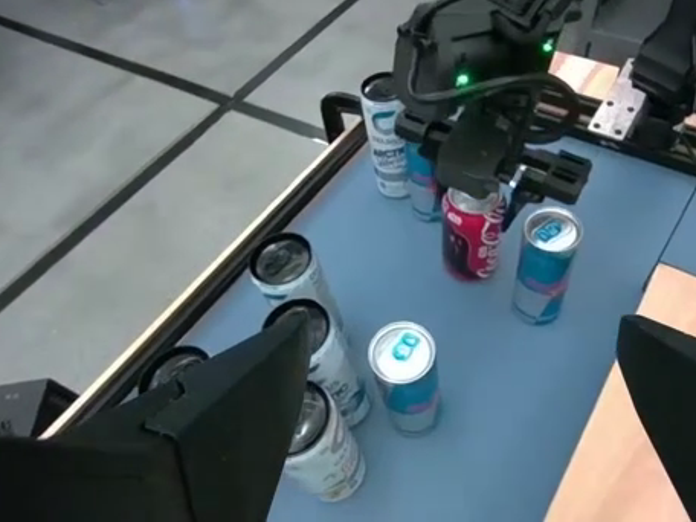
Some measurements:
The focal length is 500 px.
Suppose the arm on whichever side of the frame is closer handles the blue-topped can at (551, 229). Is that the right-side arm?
yes

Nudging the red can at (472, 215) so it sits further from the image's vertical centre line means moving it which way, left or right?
right

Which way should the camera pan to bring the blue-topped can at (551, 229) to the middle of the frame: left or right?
right

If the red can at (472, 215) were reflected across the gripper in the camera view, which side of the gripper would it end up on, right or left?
left

